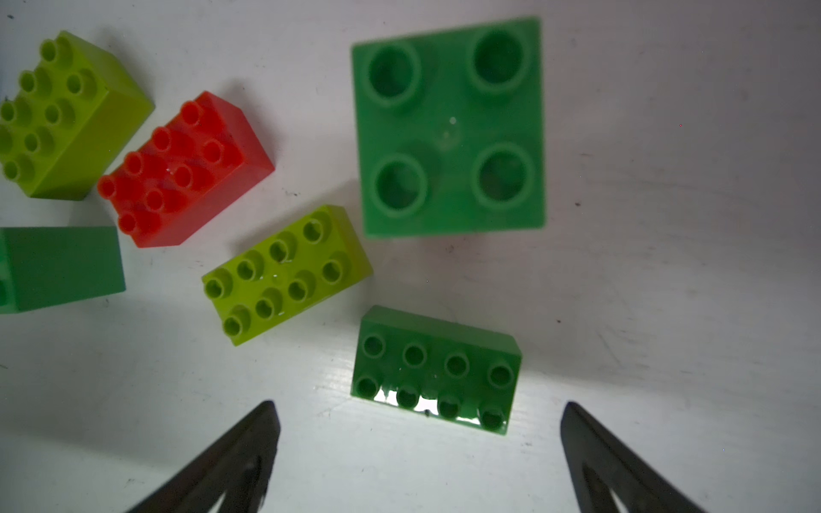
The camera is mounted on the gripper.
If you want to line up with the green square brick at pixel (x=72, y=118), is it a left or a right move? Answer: left
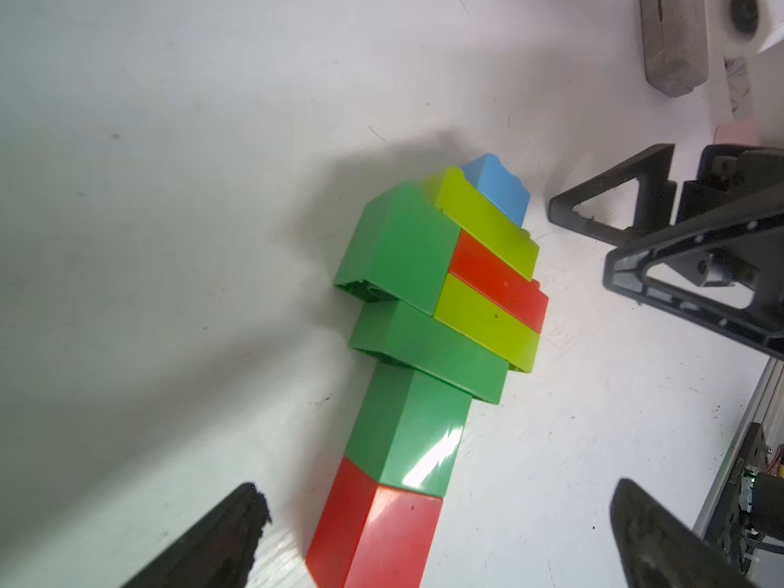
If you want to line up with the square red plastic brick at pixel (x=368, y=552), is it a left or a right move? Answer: left
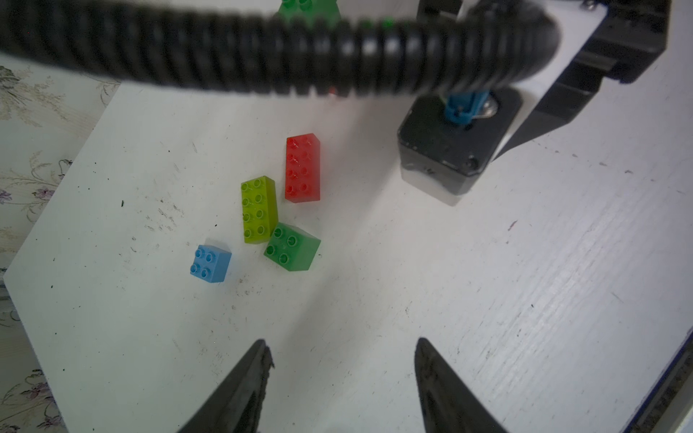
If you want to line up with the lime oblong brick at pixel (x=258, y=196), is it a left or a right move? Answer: left
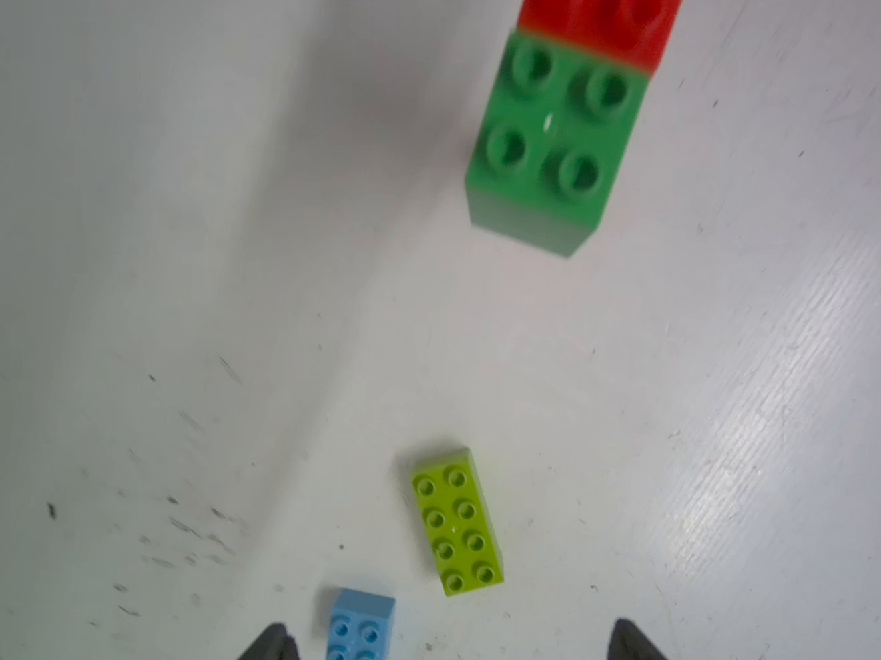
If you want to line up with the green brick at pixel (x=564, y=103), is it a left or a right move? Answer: right
